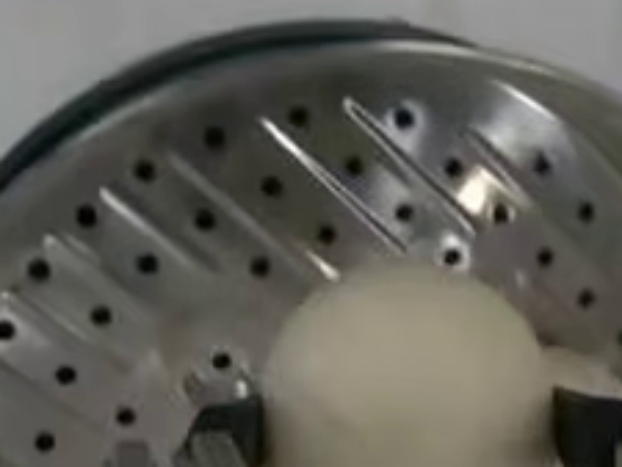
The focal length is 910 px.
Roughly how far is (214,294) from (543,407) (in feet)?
0.40

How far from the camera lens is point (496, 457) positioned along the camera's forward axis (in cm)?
21.7

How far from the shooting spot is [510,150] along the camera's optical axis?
308 millimetres

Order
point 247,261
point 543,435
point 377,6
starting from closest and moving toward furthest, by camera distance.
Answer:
point 543,435 < point 247,261 < point 377,6

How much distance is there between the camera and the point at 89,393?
309mm

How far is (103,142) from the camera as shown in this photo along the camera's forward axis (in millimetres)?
267

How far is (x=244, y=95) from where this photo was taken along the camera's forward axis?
0.28 m

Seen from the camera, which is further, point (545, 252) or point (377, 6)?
point (377, 6)

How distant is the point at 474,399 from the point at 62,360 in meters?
0.15

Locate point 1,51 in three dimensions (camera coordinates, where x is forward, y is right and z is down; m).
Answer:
(0.414, -0.138, -0.082)

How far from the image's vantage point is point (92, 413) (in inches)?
12.23

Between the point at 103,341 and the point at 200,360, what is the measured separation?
32mm

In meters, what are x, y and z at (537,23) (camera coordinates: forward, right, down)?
(0.458, 0.117, -0.108)

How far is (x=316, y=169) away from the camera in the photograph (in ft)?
0.98

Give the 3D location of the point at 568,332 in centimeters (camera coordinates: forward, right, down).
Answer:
(33.6, 9.7, 3.7)

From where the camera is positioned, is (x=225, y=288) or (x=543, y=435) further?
(x=225, y=288)

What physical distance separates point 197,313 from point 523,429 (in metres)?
0.13

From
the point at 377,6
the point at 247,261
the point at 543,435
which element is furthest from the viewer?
the point at 377,6

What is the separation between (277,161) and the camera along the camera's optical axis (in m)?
0.30

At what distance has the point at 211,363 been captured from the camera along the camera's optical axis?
0.31m

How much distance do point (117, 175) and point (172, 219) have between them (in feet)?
0.07

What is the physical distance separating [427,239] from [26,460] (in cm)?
15.3
